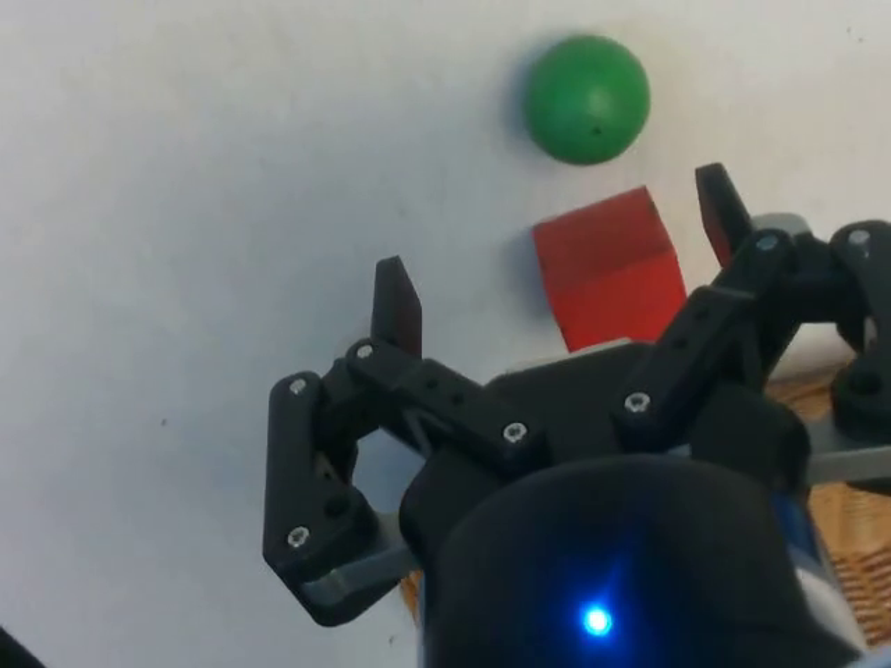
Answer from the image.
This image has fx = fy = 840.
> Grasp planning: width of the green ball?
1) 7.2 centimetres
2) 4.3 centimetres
2)
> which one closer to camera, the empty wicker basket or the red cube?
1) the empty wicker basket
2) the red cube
2)
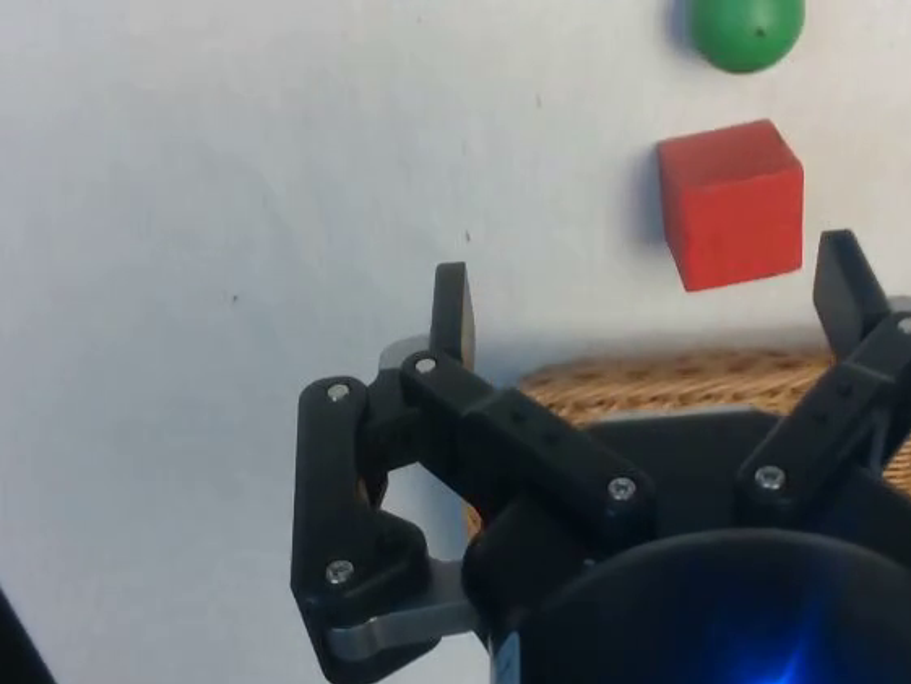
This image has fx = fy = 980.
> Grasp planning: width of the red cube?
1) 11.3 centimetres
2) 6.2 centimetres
2)
